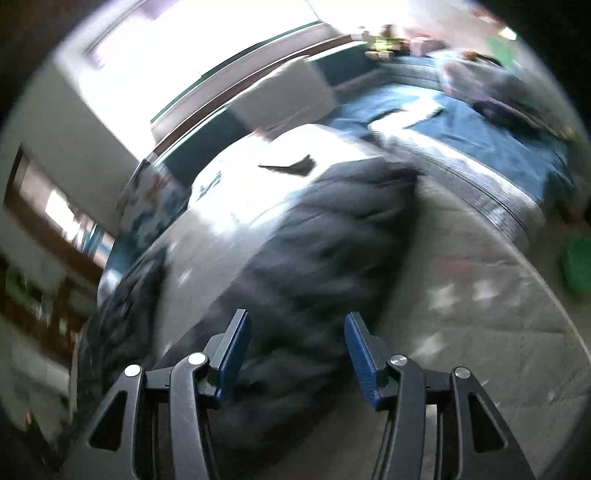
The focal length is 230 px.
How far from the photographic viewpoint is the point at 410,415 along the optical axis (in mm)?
46

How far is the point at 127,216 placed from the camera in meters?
1.543

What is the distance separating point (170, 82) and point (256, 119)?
1382mm

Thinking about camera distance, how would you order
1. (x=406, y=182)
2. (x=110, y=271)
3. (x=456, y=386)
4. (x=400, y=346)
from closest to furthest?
(x=456, y=386) → (x=400, y=346) → (x=406, y=182) → (x=110, y=271)

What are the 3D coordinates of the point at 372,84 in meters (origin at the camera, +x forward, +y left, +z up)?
(1.323, -0.609, 1.350)

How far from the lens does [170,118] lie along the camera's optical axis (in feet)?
5.780

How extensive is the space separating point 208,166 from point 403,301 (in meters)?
1.548

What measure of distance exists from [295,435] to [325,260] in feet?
0.516

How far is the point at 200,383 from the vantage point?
0.066 m

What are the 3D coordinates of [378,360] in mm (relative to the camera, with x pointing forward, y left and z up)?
(75, -32, -40)

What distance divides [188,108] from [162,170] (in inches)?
34.07

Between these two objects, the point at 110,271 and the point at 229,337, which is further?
the point at 110,271

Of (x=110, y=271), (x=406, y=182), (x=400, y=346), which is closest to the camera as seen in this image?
(x=400, y=346)

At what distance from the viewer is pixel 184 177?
1.593 meters

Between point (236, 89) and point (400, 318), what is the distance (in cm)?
202.3

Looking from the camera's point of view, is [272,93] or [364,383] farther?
[272,93]

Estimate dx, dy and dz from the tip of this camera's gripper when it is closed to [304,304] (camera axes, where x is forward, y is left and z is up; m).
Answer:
(0.054, -0.007, -0.004)

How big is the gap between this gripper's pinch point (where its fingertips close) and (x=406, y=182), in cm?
19.4

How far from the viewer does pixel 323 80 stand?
4.058ft

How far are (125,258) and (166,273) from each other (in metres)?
1.532

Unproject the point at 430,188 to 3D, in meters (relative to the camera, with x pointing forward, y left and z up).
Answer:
(0.226, -0.161, 0.080)

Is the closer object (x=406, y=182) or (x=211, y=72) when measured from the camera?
(x=406, y=182)

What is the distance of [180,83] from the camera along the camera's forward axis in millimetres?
1636

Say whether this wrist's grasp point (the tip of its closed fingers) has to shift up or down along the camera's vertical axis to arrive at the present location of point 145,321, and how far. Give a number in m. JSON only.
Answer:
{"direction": "down", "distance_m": 0.075}

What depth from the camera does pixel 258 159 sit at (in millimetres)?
492

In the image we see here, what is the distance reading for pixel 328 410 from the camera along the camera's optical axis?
148mm

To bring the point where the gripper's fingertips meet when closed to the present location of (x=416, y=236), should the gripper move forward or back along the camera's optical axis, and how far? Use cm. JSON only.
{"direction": "forward", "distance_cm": 7.7}
